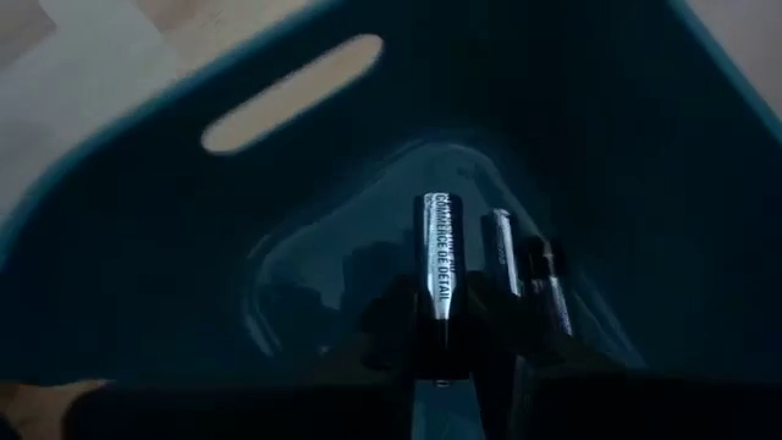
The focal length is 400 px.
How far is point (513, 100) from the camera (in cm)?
12.8
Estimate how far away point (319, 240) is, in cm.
14.6
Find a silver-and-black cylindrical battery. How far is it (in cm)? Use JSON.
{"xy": [438, 205], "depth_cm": 10.8}
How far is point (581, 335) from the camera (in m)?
0.14
